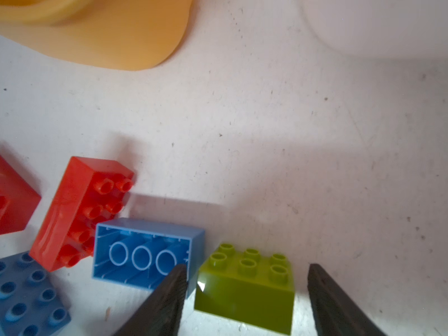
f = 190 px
<question>From where this photo was taken, how far away is the white container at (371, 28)?</question>
<answer>11.1 cm</answer>
<question>Give the depth of the lime green lego at (245, 288) relative to the camera.</question>
<answer>9.3 cm</answer>
<question>Gripper needs to go left or right to reach the red lego at (95, 183)?</question>
<answer>left</answer>
<question>Gripper-frame vertical error to the red lego at (95, 183)?</question>
<answer>2.7 cm up</answer>
